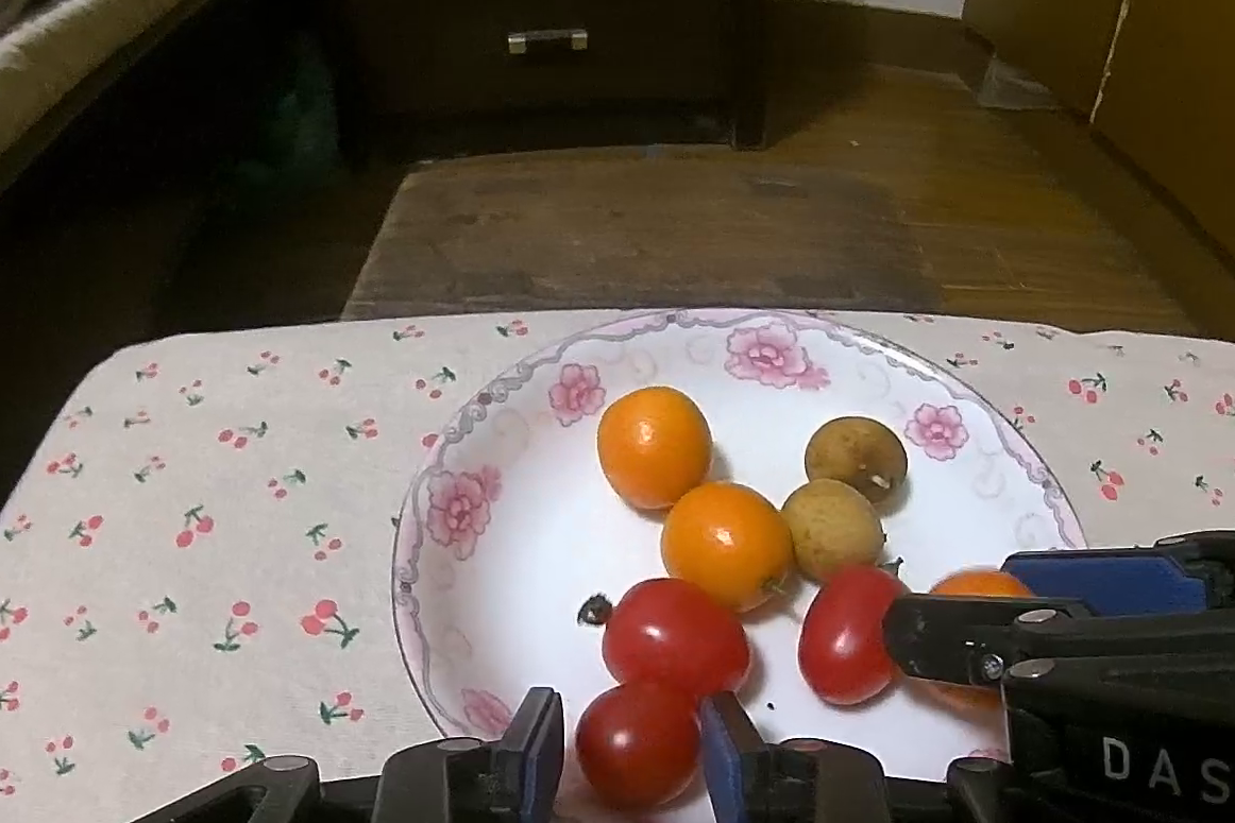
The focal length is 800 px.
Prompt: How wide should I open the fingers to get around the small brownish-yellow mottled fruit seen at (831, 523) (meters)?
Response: Approximately 0.023 metres.

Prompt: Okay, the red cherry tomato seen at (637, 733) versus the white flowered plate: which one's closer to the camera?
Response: Going with the red cherry tomato.

